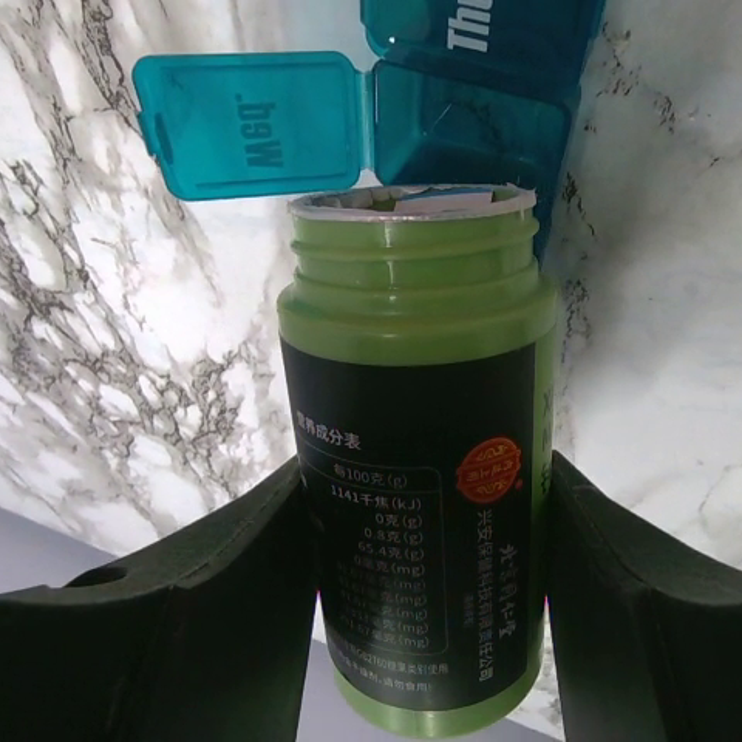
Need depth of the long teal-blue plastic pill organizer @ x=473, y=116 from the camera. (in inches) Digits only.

4

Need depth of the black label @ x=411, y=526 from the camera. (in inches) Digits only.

4

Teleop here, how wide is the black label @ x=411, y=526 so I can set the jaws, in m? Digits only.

0.04

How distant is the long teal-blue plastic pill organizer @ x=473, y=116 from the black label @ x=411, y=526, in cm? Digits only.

7

